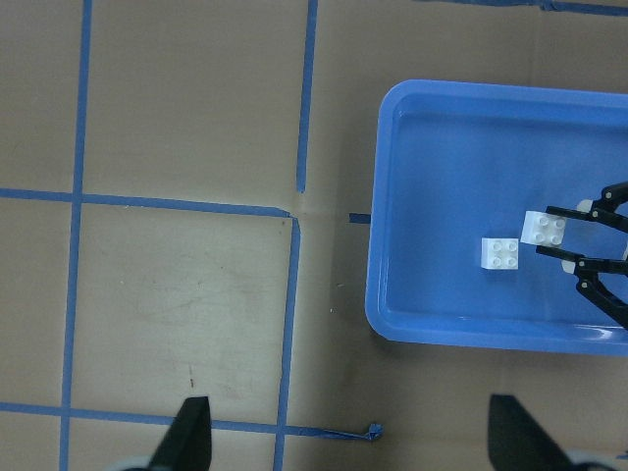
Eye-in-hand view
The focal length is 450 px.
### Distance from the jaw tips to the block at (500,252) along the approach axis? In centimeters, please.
about 31.5 centimeters

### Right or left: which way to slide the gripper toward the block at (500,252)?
right

